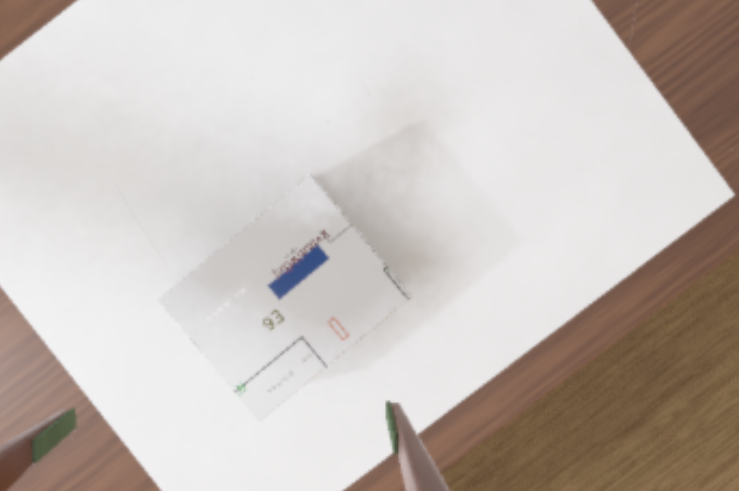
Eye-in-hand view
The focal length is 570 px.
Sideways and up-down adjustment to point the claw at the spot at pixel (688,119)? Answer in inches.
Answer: 11.0 inches right, then 4.6 inches up
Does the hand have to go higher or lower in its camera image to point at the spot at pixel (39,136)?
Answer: Up
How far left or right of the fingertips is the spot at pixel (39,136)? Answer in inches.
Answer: 7.1 inches left
